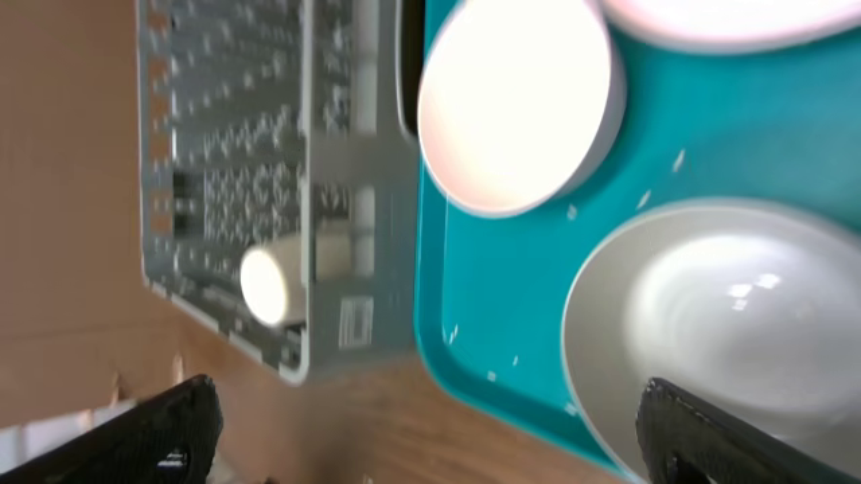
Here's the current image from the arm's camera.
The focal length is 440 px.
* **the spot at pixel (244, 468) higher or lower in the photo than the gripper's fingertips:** lower
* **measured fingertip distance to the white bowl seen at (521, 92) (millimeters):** 209
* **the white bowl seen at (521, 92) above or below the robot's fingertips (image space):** above
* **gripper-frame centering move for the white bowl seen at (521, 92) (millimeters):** 54 to the right, then 44 up
